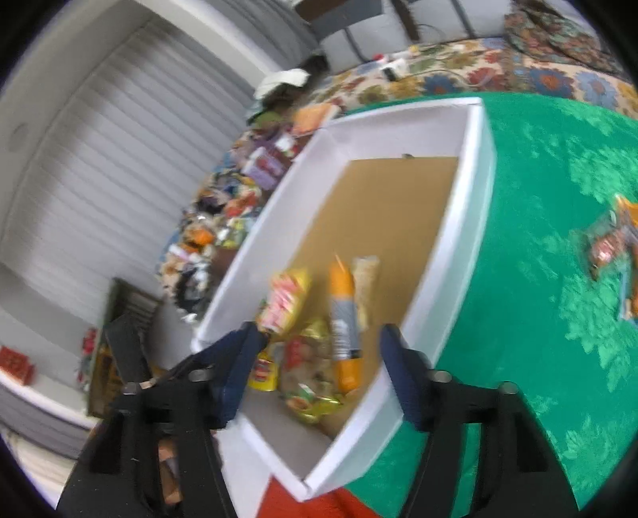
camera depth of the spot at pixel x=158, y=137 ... 2063 millimeters
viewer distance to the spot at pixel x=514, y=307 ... 187 millimeters
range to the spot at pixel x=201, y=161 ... 2470 millimeters
